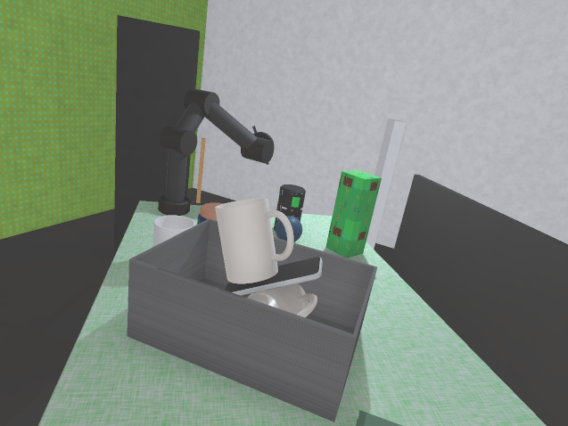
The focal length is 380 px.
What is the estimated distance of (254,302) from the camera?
0.44 m

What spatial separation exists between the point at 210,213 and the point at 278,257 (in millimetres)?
273

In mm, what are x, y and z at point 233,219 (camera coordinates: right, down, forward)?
(-70, 9, 523)

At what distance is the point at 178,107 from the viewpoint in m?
2.18

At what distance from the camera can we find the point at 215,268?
2.261 feet

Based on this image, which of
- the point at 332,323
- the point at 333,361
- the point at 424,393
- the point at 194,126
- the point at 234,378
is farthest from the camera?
the point at 194,126

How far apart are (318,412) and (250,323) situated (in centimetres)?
13.3

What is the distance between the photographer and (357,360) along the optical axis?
55.6 centimetres

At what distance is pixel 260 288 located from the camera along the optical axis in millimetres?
533

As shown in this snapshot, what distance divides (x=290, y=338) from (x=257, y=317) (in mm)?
45

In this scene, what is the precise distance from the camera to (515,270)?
0.82 meters

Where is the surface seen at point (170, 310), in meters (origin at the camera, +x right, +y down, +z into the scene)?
(-0.146, 0.126, 0.488)

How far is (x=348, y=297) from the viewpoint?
2.013 ft

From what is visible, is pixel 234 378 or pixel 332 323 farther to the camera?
pixel 332 323

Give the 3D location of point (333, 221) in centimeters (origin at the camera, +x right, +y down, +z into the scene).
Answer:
(11.9, 2.1, 91.5)

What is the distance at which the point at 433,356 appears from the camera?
0.59 meters

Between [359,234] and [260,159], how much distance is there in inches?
12.81

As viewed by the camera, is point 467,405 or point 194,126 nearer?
point 467,405

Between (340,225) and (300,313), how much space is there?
0.44 meters

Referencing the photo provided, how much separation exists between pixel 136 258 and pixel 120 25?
1.93 metres

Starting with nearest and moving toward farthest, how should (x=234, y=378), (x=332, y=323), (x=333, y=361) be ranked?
1. (x=333, y=361)
2. (x=234, y=378)
3. (x=332, y=323)

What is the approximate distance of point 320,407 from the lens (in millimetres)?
446
